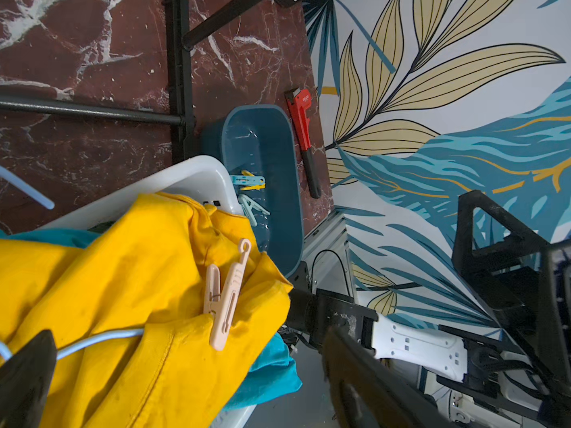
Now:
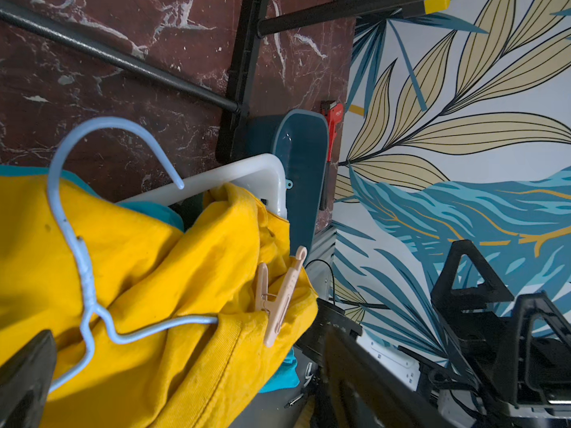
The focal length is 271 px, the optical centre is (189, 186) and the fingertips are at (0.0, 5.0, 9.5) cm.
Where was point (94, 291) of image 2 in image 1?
out of view
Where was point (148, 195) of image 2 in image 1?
[57, 222]
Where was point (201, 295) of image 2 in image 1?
[113, 309]
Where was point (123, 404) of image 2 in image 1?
out of view
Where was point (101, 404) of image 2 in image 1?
out of view
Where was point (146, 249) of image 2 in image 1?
[30, 273]
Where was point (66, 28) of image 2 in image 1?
out of view
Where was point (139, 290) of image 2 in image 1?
[34, 315]
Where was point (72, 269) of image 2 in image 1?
out of view
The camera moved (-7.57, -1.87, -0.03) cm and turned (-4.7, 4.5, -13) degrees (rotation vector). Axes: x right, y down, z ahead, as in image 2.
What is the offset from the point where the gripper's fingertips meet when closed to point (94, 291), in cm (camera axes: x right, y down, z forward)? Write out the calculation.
In image 1: out of view, so can't triangulate
Depth ≈ 11.8 cm
Right of the camera ≈ -4.1 cm
Down from the camera ≈ 4.3 cm
From the fingertips = (right, down, depth) - fingertips = (-4.1, 4.3, 11.8) - (0.0, 5.0, 9.5) = (-4.1, -0.7, 2.3) cm
Between the fingers? no
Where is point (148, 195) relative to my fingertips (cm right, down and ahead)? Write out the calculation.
In image 1: (57, 222)
Lens distortion: small
Corrected for the turn = (57, 222) rotated by (4.7, -4.5, 13) degrees = (28, 167)
Disparity in x = 28 - 148 = -120 px
Pixels from centre = 28 - 189 = -161 px
Depth = (focal length * move right - pixels from centre * move ahead) / disparity = (271 * (-7.57) - (-161) * (-0.03)) / (-120) = (-2051.47 - 4.83) / (-120) = -2056.3 / (-120) = 17.1 cm
Right of the camera = (x - centre x) * depth / focal length = (148 - 189) * 17.1 / 271 = -2.6 cm
Down from the camera = (y - centre y) * depth / focal length = (195 - 186) * 17.1 / 271 = 0.6 cm
From the fingertips = (right, down, depth) - fingertips = (-2.6, 0.6, 17.1) - (0.0, 5.0, 9.5) = (-2.6, -4.4, 7.6) cm
Between the fingers? no
